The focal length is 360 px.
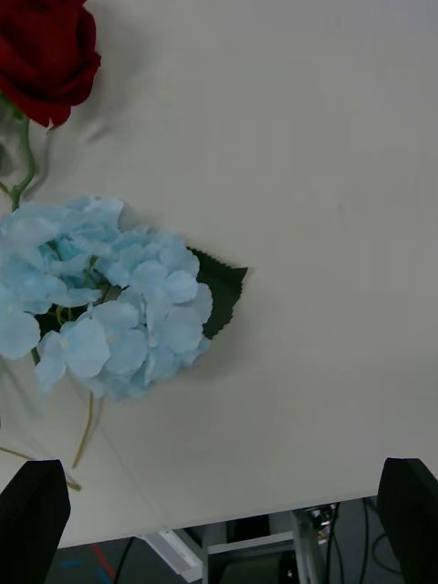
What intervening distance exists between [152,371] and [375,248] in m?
0.175

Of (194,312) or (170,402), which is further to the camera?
(170,402)

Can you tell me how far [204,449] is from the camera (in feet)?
1.117

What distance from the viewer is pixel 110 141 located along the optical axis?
0.887 feet

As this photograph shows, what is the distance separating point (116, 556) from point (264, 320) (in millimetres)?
1785

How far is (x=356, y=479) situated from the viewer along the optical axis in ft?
1.025

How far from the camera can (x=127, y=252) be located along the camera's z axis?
0.248 meters

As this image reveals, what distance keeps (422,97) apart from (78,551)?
81.25 inches

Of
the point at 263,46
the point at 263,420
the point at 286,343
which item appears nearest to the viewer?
the point at 263,46

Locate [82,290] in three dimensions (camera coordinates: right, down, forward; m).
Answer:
(-0.085, -0.002, 0.232)

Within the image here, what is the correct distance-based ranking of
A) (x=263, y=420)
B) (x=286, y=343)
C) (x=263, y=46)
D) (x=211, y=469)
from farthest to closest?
1. (x=211, y=469)
2. (x=263, y=420)
3. (x=286, y=343)
4. (x=263, y=46)

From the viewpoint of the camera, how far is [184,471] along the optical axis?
13.98 inches

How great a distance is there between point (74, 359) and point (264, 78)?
8.57 inches

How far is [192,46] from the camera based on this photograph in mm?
238

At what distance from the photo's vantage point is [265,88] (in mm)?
236

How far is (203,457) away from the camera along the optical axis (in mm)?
344

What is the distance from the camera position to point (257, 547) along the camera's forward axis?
0.587 meters

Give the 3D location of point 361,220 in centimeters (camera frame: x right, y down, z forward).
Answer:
(10.2, -5.0, 24.7)

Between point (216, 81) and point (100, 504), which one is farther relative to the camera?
point (100, 504)

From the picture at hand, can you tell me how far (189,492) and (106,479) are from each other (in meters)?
0.094

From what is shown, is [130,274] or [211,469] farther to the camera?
[211,469]

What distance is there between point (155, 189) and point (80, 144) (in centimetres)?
6.9

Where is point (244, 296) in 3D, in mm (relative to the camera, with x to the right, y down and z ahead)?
(23, 2, 284)
